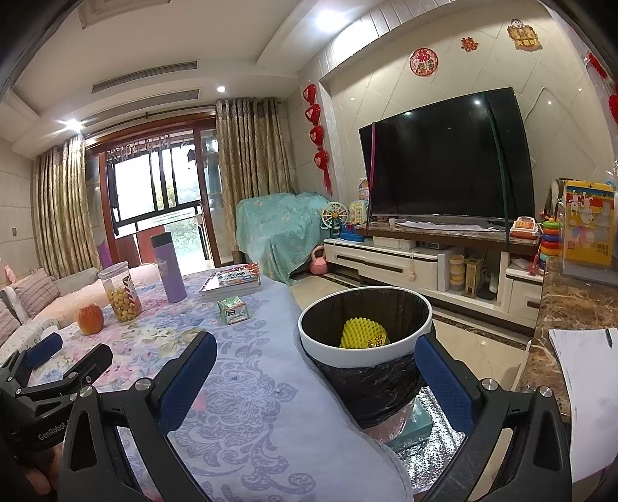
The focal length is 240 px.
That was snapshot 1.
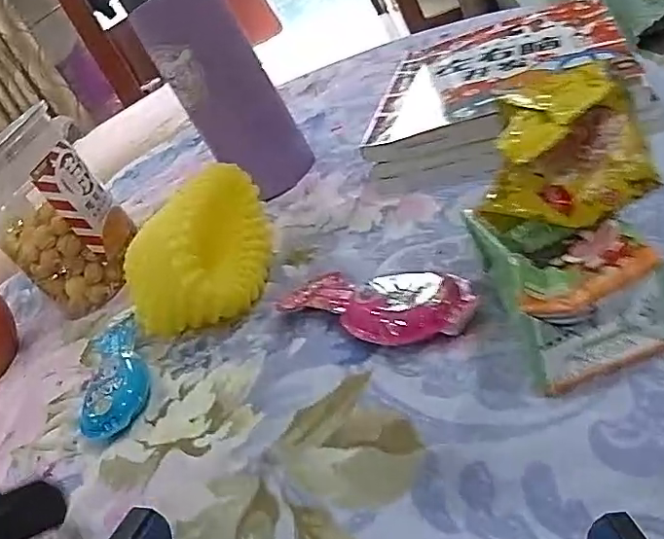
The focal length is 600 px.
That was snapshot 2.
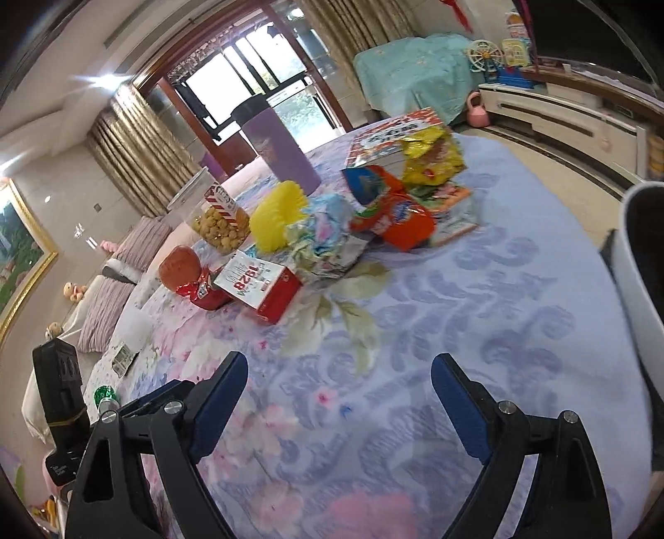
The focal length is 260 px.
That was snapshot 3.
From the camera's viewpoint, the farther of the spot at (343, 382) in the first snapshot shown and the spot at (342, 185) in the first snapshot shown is the spot at (342, 185) in the first snapshot shown.
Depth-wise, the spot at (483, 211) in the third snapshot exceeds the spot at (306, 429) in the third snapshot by 0.04 m.
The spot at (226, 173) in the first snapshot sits 2.28 m from the camera.
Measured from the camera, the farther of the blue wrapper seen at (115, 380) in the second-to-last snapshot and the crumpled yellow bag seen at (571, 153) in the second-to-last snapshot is the blue wrapper.
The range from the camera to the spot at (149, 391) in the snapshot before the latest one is 0.26 m.
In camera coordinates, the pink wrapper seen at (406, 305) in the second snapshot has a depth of 0.21 m.
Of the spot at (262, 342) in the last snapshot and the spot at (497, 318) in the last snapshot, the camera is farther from the spot at (262, 342) in the last snapshot.
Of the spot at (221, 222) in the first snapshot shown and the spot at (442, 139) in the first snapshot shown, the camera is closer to the spot at (442, 139) in the first snapshot shown.
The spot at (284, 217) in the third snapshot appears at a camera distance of 0.28 m.
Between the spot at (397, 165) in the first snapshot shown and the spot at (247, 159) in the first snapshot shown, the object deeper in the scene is the spot at (247, 159) in the first snapshot shown.
